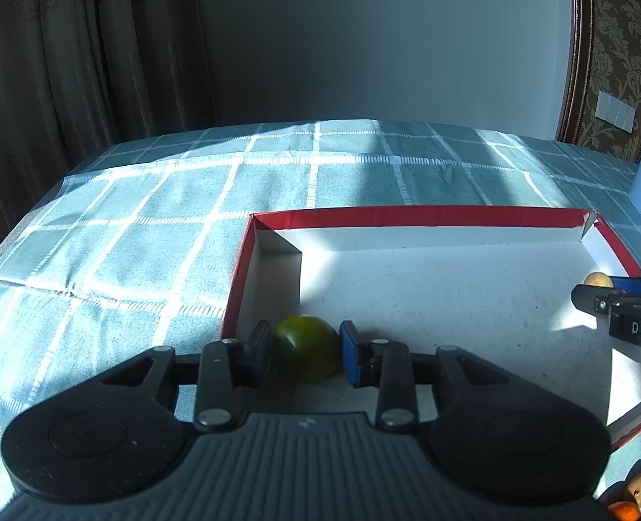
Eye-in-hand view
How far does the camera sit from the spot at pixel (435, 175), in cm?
Looking through the camera, the spot at pixel (435, 175) is about 32.2 cm away.

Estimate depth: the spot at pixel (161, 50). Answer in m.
From the viewpoint of this photo, the spot at pixel (161, 50) is 0.752 m away.

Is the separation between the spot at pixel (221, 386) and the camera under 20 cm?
yes

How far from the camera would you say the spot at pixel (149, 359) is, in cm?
In camera coordinates, the spot at pixel (149, 359) has a depth of 8.3 cm.

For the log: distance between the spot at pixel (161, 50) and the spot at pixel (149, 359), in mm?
The spot at pixel (161, 50) and the spot at pixel (149, 359) sit about 1080 mm from each other.

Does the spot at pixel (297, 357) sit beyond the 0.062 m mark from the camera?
yes

